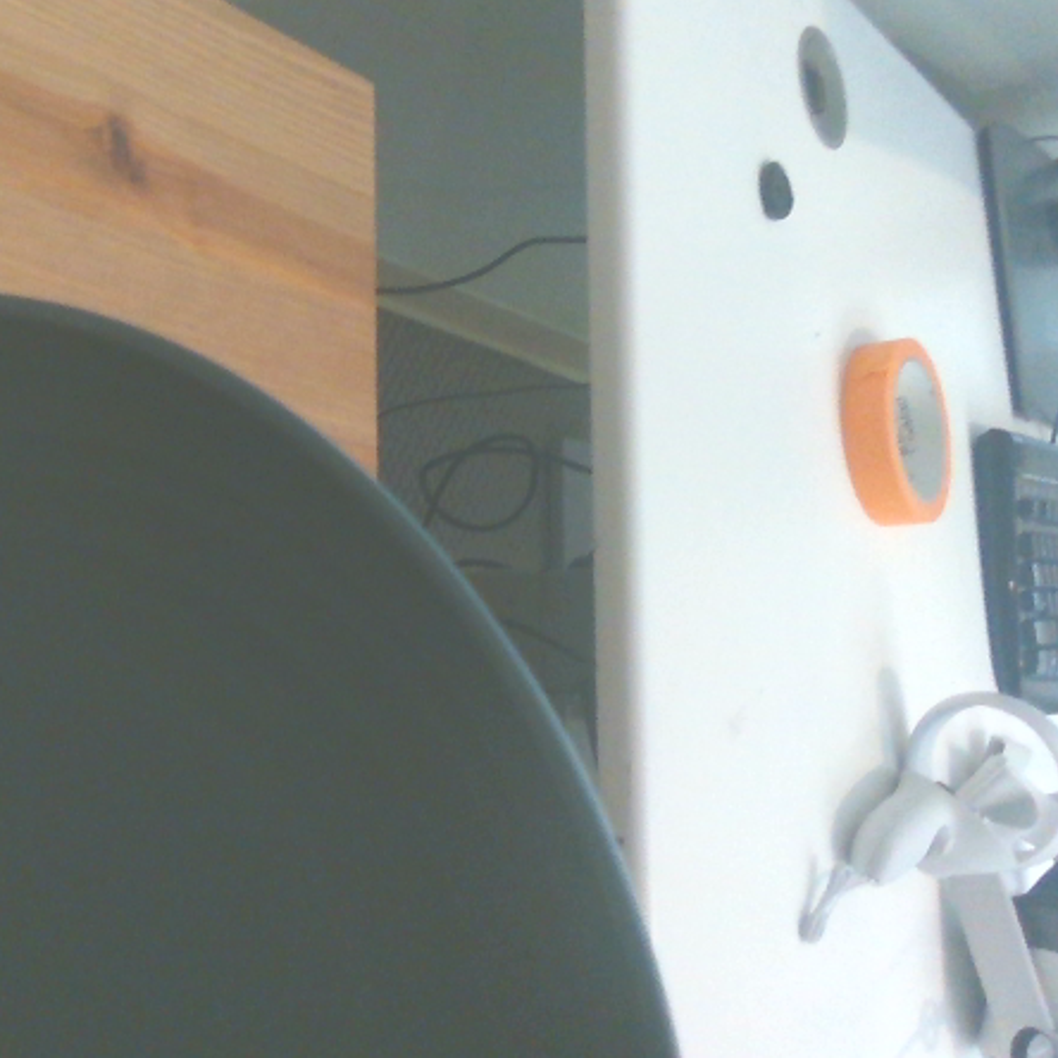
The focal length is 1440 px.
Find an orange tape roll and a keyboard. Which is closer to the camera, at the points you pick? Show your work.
Orange tape roll: at (892, 391), depth ≈ 76.5 cm
Keyboard: at (1047, 499), depth ≈ 97.1 cm
Comparison: 76.5 < 97.1
Closer: orange tape roll
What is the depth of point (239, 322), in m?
0.451
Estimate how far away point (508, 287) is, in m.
1.664
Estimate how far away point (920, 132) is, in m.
0.934
